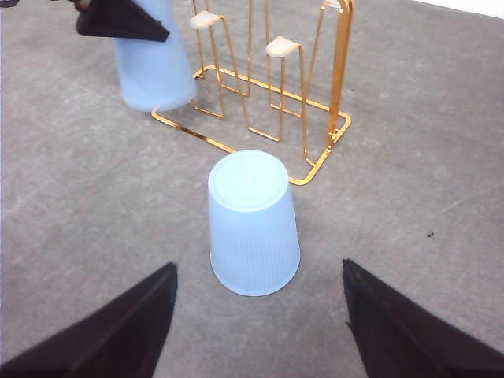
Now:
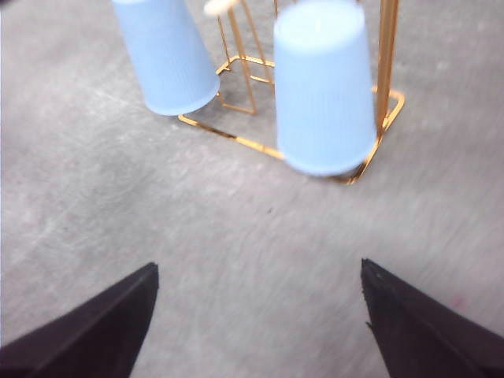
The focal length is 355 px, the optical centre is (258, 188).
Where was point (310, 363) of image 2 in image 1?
[256, 328]
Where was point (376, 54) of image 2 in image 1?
[331, 80]
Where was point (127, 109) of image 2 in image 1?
[102, 102]
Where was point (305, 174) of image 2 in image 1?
hidden
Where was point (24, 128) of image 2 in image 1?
out of view
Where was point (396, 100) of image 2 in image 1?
[344, 119]
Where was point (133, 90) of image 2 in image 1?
[108, 85]
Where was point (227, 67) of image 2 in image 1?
[200, 74]
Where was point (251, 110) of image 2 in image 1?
[221, 115]
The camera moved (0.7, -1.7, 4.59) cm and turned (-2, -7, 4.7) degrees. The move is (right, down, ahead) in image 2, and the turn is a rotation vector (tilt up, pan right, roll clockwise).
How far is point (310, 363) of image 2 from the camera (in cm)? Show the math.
In image 1: (256, 328)
Lens distortion: small
Corrected for the turn = (256, 328) rotated by (2, 7, -4.7) degrees = (310, 313)
Parallax in y = 313 − 363 = -50 px
Pixels from centre = 313 − 188 = 125 px
Depth = (focal length × move down − pixels from centre × move ahead) / parallax = (355 × (-1.7) − 125 × 4.59) / (-50) = (-603.5 − 573.75) / (-50) = -1177.25 / (-50) = 23.5 cm
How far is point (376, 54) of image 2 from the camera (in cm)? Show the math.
In image 1: (331, 80)
Lens distortion: small
Corrected for the turn = (331, 80) rotated by (2, 7, -4.7) degrees = (369, 55)
Parallax in x = 369 − 376 = -7 px, too small to triangulate
Depth by eye ≈ 42.3 cm
